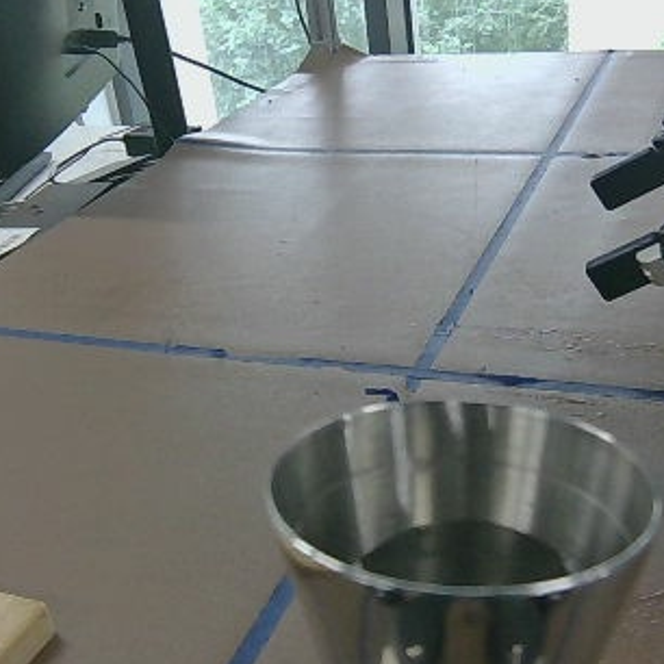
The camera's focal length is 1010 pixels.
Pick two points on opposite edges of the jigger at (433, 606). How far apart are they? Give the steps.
True size: about 5.5 cm
Edges: (302, 606), (621, 606)
Size in the image = 621 - 302 = 319 px
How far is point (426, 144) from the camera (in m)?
1.006
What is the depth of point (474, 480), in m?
0.207
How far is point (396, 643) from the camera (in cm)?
16.6
